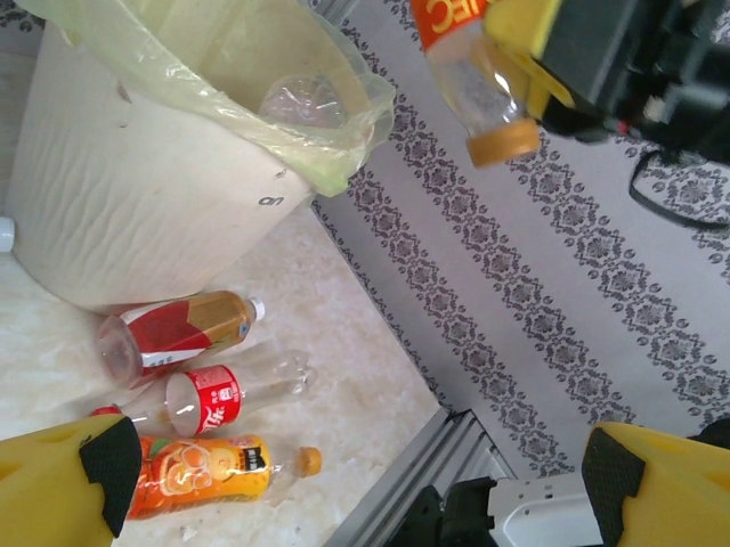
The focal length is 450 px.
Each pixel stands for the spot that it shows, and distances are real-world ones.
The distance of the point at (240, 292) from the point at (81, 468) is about fifty-four centimetres.
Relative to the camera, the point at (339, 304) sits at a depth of seventy-three centimetres.
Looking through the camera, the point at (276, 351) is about fifty-nine centimetres away.
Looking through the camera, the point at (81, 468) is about eight centimetres away.
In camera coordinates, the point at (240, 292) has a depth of sixty centimetres.
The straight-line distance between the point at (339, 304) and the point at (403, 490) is twenty-nine centimetres.
